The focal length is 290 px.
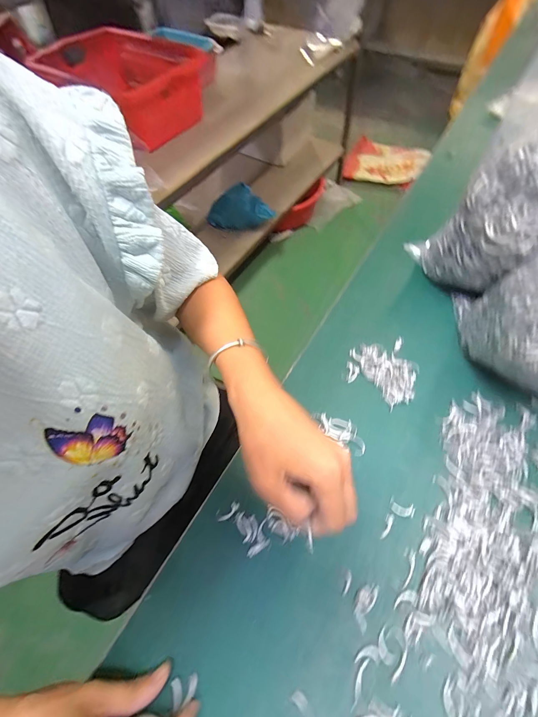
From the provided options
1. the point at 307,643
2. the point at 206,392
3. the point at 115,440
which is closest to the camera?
the point at 115,440

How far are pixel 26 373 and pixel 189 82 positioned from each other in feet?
3.386

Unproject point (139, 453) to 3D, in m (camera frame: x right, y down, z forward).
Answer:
(-0.109, 0.080, 0.242)

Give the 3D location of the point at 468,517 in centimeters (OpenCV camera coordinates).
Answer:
(18.8, 15.0, 27.2)

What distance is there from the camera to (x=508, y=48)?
0.944 meters

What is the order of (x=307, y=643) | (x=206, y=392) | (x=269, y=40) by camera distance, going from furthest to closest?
1. (x=269, y=40)
2. (x=206, y=392)
3. (x=307, y=643)

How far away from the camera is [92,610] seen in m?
0.423

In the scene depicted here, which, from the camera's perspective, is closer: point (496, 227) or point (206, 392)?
point (496, 227)

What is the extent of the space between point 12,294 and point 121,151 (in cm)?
11.3

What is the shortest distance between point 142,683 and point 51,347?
257 millimetres

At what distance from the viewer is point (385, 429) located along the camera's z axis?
319mm

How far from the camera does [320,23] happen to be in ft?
3.544

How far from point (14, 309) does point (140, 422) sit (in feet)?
0.368

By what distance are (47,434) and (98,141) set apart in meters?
0.185

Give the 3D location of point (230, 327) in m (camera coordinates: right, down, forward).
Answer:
(-0.039, -0.032, 0.292)

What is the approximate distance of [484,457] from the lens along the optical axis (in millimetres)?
292

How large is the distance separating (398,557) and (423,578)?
2.4 cm

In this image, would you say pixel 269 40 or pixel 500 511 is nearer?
pixel 500 511

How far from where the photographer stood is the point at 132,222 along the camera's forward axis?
0.201 meters

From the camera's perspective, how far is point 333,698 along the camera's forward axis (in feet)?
0.725

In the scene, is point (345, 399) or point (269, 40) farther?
point (269, 40)

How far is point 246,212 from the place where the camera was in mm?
1119

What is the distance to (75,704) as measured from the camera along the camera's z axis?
197 millimetres
